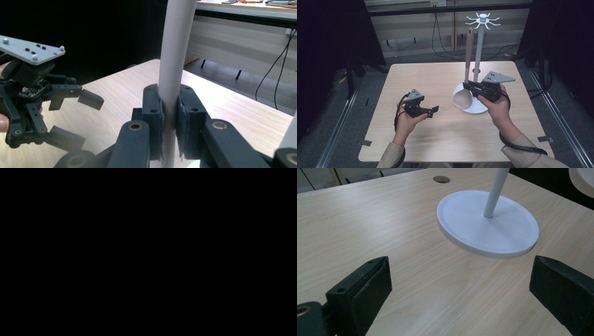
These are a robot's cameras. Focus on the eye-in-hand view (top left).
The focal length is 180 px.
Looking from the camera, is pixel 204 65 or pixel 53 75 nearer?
pixel 53 75

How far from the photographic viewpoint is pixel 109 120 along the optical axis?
0.410 meters

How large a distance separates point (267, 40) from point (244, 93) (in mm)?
461

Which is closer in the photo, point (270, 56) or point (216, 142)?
point (216, 142)

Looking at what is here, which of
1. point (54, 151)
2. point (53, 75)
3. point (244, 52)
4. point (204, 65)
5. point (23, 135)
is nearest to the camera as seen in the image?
point (23, 135)

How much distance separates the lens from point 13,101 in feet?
0.676

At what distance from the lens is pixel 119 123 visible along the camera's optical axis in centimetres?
40.1

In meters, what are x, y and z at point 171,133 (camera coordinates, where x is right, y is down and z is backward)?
(0.012, 0.026, -0.091)

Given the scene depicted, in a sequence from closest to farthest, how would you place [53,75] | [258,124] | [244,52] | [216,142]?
[216,142]
[53,75]
[258,124]
[244,52]

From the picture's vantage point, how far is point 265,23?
0.912 m

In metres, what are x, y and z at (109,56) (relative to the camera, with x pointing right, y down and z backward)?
(-0.247, -0.176, -1.107)

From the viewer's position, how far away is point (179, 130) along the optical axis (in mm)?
83

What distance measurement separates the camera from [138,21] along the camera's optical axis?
46.62 inches

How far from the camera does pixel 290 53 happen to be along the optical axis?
45.60 inches

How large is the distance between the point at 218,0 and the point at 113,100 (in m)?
1.384

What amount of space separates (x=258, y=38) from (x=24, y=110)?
146.8cm

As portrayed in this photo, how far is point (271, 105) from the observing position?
131.3cm

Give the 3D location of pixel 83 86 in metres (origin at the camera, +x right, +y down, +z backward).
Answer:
(-0.207, 0.008, -0.557)

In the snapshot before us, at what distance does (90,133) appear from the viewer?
1.241ft

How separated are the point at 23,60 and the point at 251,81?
5.925 feet

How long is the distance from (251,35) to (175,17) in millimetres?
1479

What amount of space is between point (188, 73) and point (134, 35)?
70.8 cm

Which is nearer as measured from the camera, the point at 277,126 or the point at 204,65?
the point at 277,126
